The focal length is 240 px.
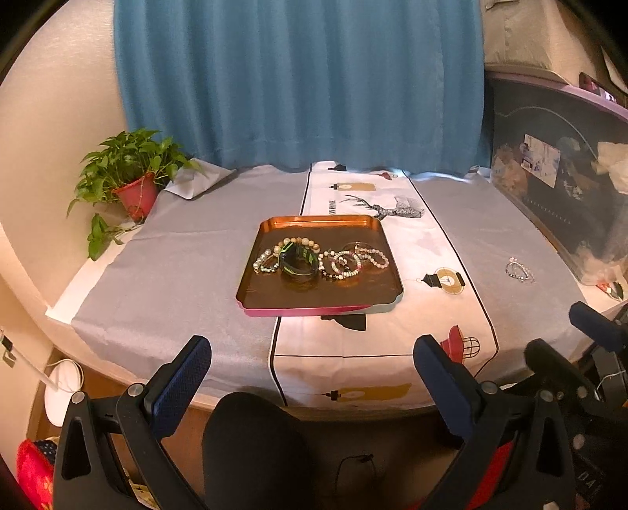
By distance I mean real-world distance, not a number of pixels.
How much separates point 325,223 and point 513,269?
1.403 ft

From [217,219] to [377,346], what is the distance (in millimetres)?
491

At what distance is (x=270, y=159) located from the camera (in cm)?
78.6

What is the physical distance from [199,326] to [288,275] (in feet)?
0.560

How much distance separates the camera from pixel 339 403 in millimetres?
331

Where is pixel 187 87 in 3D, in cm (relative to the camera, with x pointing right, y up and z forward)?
(-40.1, 57.5, 54.0)

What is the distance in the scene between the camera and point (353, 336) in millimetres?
309

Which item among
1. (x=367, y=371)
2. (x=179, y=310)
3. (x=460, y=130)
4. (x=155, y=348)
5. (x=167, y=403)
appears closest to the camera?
(x=167, y=403)

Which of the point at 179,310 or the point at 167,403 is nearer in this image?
the point at 167,403

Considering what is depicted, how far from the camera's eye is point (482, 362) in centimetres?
26.6

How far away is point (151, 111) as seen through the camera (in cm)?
57.8

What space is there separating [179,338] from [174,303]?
8.2 centimetres

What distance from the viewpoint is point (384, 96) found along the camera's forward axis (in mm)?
571

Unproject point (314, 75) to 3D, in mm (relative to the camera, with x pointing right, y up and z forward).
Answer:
(9, 593, 581)

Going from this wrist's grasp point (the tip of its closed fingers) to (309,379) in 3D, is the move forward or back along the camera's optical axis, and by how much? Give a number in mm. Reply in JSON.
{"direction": "forward", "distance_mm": 160}

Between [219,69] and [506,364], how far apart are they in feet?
3.282

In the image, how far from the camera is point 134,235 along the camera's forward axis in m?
0.582

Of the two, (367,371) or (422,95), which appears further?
(422,95)

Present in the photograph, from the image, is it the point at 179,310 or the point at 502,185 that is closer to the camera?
the point at 179,310

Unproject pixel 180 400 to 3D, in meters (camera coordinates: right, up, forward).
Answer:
(-0.052, -0.053, 0.074)

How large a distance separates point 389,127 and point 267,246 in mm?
535

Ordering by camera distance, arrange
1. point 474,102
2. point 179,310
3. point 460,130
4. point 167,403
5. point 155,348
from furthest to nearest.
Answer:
point 460,130 → point 474,102 → point 179,310 → point 155,348 → point 167,403

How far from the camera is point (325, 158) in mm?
785

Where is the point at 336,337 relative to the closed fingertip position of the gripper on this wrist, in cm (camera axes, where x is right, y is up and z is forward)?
(3.3, -5.9, 18.1)

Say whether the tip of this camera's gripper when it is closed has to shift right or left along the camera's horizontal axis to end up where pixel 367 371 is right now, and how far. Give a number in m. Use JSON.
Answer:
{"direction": "right", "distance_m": 0.070}

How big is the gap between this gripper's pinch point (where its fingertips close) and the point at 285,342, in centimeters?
19.4

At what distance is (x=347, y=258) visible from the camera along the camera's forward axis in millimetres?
423
